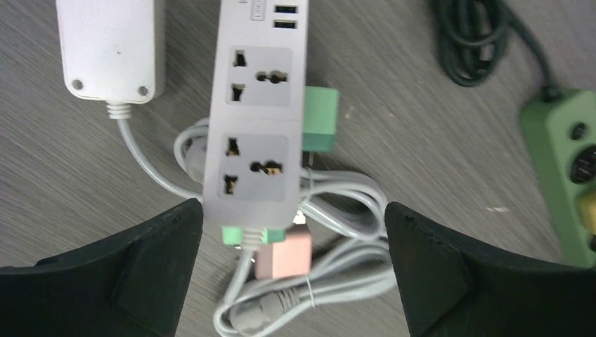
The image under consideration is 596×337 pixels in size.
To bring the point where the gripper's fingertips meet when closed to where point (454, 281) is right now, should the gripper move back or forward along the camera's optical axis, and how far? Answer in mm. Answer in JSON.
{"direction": "back", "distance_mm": 66}

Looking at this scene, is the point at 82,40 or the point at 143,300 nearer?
the point at 143,300

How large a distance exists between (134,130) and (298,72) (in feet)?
0.44

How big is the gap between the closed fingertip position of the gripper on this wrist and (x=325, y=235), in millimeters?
132

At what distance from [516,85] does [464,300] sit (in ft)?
0.84

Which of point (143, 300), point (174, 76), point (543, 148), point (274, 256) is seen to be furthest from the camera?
point (543, 148)

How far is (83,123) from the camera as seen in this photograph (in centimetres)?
21.2

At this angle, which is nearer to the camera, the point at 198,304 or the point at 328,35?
the point at 328,35

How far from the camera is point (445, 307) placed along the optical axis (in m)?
0.09

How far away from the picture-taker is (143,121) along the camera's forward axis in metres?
0.22

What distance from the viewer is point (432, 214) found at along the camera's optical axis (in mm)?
285

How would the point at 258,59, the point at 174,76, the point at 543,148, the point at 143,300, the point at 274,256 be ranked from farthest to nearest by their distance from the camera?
the point at 543,148 > the point at 274,256 > the point at 174,76 > the point at 258,59 > the point at 143,300

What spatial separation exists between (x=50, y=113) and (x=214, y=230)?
0.14 meters

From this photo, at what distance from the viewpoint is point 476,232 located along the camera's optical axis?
301 millimetres

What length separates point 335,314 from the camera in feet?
0.99

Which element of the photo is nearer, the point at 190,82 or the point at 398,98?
the point at 190,82

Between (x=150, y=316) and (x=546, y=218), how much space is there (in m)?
0.37

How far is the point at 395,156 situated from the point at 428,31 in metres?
0.10

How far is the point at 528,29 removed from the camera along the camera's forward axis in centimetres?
24.0

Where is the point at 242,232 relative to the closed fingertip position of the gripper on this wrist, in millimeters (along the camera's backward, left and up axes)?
(-8, 26, -14)

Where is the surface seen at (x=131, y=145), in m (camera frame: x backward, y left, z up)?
(-0.199, 0.110, 0.016)

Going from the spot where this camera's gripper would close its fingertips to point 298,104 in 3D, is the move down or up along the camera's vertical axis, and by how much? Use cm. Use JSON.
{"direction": "up", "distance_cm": 5.1}

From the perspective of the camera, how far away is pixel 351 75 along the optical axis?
0.23 m

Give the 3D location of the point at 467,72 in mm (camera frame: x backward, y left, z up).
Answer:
(-231, -130, 75)

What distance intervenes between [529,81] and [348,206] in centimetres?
19.0

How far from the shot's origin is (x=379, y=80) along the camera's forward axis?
9.37 inches

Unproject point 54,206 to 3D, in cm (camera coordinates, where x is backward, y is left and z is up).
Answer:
(-22.6, 18.3, -2.7)
